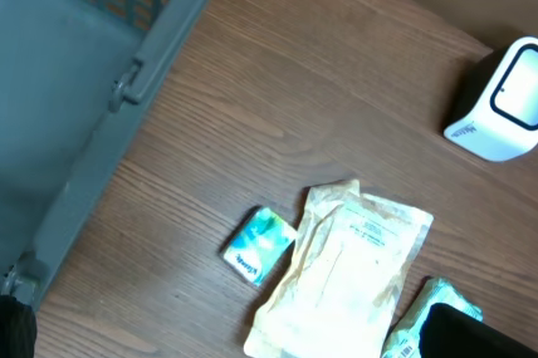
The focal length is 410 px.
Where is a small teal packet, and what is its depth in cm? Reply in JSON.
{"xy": [257, 248], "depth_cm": 43.7}
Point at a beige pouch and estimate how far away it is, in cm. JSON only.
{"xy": [345, 283], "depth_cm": 44.0}
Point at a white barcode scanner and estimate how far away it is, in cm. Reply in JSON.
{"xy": [513, 98], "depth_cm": 46.1}
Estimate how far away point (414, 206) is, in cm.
50.2
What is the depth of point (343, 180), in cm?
49.2
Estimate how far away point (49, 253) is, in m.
0.18
